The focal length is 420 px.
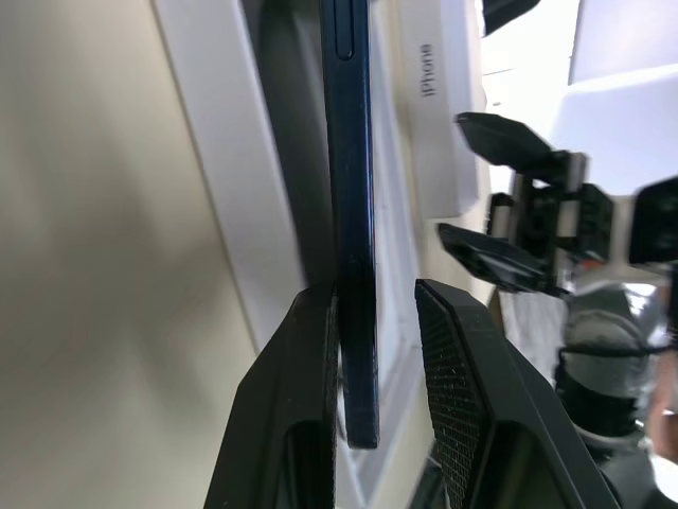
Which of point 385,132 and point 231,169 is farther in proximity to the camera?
point 385,132

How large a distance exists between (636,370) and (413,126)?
0.24 metres

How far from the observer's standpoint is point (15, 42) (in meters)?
0.08

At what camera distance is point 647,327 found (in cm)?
28.3

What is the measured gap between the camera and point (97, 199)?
0.311 feet

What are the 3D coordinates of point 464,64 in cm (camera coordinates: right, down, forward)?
(9.3, -14.6, 31.4)

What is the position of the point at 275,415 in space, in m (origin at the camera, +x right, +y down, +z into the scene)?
(-0.009, 0.023, 0.060)

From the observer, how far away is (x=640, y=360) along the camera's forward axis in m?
0.29

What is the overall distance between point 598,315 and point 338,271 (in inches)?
10.95

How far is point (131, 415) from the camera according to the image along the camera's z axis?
0.10 m

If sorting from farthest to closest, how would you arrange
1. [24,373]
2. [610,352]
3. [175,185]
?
[610,352] → [175,185] → [24,373]

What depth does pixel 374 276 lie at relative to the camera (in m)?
0.09

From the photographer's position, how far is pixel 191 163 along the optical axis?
4.62 inches

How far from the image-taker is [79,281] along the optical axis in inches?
3.59

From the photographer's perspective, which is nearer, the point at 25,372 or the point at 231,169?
the point at 25,372

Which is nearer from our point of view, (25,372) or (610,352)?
(25,372)

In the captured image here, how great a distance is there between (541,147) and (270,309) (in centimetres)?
17.0

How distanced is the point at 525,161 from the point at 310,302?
7.42 inches

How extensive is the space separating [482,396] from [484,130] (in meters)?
0.17

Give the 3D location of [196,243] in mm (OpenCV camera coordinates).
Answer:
(-41, -4, 118)

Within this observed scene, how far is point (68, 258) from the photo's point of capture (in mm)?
89

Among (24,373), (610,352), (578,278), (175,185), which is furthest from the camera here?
(610,352)

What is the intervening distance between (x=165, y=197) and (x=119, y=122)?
0.069ft
